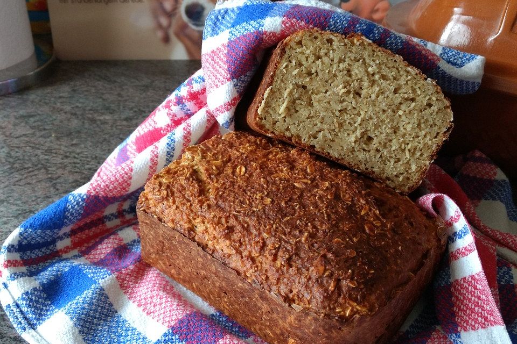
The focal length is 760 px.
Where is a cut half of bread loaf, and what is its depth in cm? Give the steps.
Pixel: (353, 106)
Edge pixels: (266, 69), (442, 143)
Apparent size = √((442 - 266)² + (143 - 69)²) = 191 px
Real size ≈ 11.0 cm
Distance = focal length · real size / apparent size = 760 · 11.0 / 191 = 43.8 cm
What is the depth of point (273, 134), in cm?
45.5
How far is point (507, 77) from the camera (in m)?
0.463
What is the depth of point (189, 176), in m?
0.432
